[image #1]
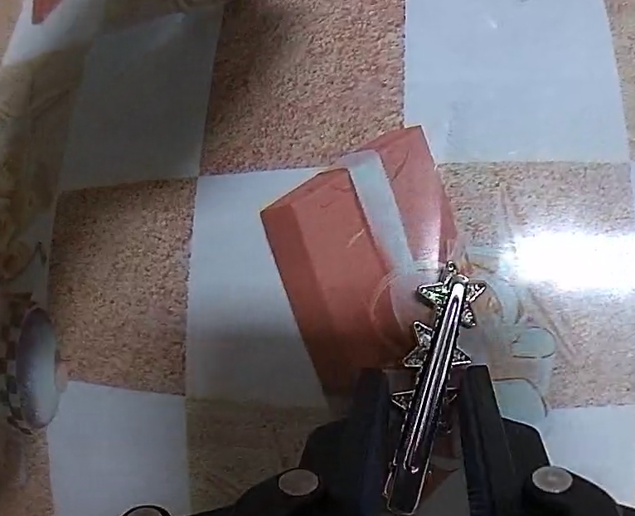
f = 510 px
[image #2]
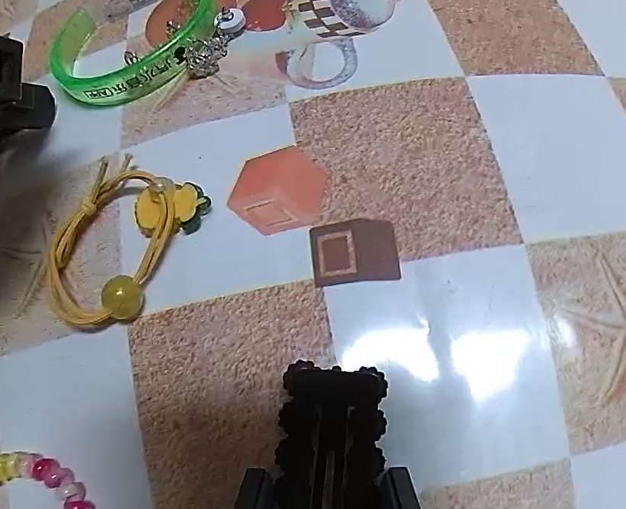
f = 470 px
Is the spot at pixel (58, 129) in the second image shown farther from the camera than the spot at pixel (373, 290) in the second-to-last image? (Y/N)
Y.
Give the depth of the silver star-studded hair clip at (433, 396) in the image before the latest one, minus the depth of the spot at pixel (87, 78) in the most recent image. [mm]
-44
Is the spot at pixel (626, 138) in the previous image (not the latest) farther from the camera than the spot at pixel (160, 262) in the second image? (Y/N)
N.
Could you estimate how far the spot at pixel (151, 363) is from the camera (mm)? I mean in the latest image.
139
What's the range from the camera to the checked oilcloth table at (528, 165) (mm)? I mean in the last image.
147
